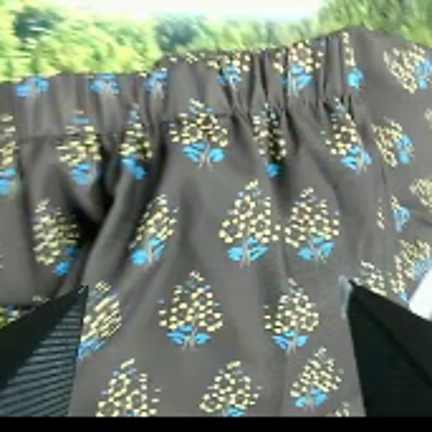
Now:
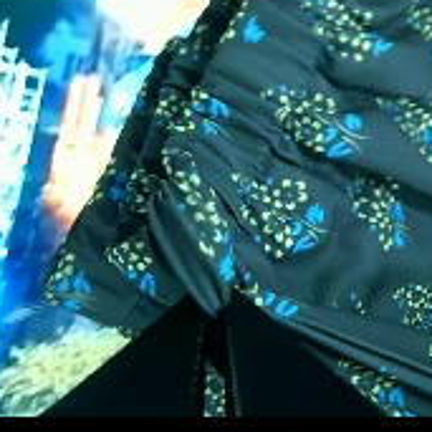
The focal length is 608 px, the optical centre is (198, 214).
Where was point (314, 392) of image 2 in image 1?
on the gripper
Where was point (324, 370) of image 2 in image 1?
on the gripper
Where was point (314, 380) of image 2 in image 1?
on the gripper
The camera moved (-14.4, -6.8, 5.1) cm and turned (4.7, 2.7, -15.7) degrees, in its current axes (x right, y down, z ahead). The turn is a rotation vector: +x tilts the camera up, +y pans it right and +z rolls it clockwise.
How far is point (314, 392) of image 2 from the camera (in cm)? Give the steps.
Same point in image 1: it moves with the camera, so can't triangulate
Depth ≈ 11.1 cm
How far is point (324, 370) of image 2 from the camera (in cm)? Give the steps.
Same point in image 1: it moves with the camera, so can't triangulate
Depth ≈ 11.7 cm
